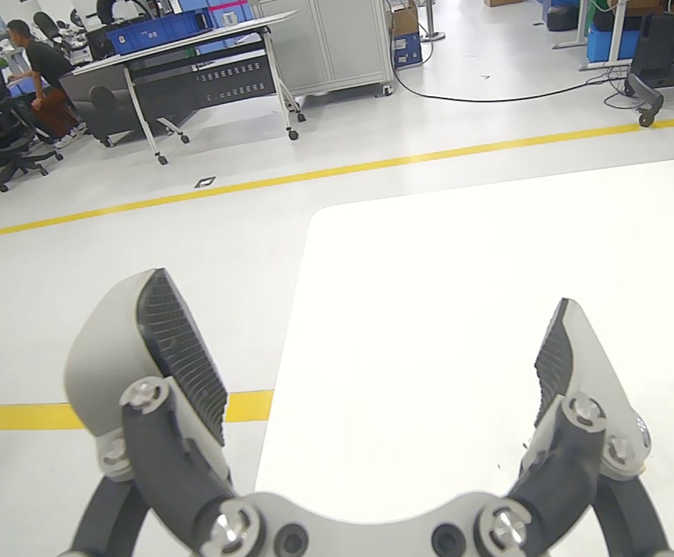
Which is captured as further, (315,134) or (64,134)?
(64,134)

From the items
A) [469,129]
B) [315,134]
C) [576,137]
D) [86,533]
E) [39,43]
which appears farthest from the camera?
[39,43]

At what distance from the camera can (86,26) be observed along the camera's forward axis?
10.780ft

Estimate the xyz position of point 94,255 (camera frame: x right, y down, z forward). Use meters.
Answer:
(-1.295, -0.120, 2.108)

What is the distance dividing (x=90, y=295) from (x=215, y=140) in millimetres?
1720

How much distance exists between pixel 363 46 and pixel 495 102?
1141 mm

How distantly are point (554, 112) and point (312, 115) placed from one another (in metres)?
1.758

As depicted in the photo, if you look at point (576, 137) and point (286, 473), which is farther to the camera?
point (576, 137)

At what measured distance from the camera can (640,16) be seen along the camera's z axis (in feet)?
7.669

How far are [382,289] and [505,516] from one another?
1.134 feet

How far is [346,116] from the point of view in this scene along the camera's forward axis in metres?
2.839

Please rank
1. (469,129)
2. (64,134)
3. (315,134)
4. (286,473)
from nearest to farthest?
(286,473)
(469,129)
(315,134)
(64,134)

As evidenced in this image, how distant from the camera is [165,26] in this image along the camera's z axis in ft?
8.089

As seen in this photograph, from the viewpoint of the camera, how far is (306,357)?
0.365 m

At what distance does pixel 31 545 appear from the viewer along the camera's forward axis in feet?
3.282

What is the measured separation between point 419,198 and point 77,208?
9.452 feet

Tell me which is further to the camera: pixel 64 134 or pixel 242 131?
pixel 64 134

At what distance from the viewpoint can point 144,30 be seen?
2481 millimetres

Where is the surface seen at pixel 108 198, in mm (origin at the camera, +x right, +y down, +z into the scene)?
(-1558, -543, 2690)

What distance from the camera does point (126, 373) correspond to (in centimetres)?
9.1

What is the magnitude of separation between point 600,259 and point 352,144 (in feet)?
7.468

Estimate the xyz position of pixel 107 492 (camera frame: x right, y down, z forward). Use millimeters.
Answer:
(-48, 45, 80)

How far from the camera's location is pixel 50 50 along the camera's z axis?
3425 mm
